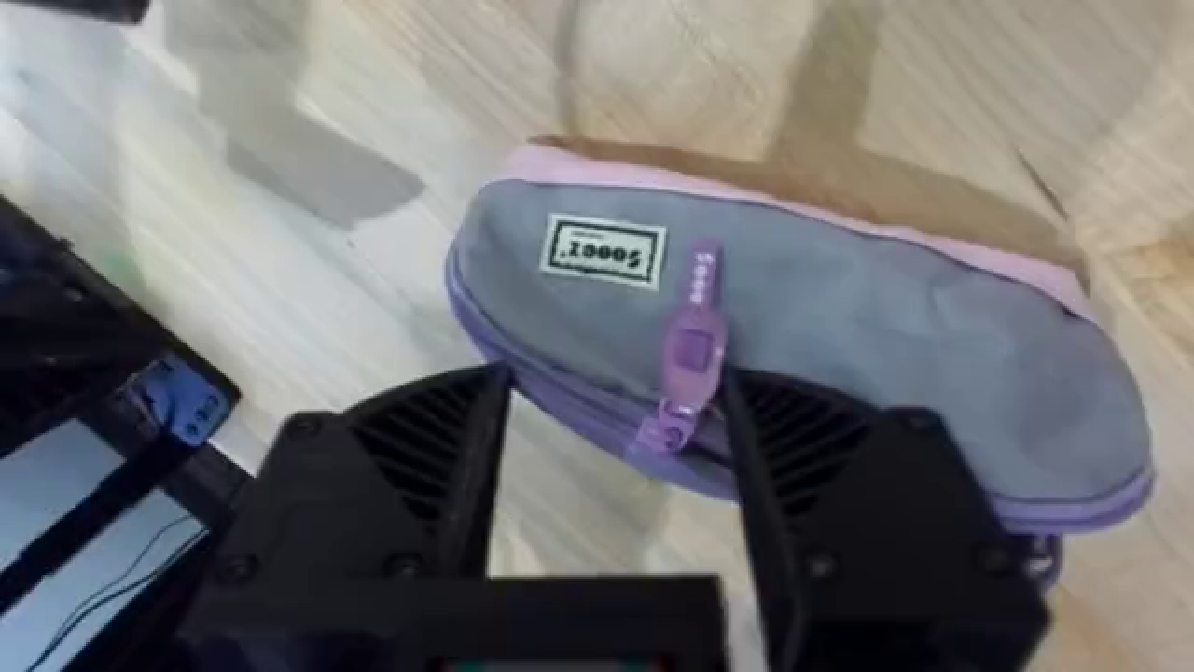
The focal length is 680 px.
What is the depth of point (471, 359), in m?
0.337
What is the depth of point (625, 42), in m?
0.234
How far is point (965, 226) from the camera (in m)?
0.234
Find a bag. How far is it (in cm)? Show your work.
Location: (909, 318)
Endpoints: (446, 274), (1148, 443)
Apparent span = sqrt((1148 - 446)**2 + (443 - 274)**2) = 722 px
Physical span ~ 20.7 cm
Distance from the camera = focal length * physical span / apparent span = 680 * 20.7 / 722 = 19.5 cm
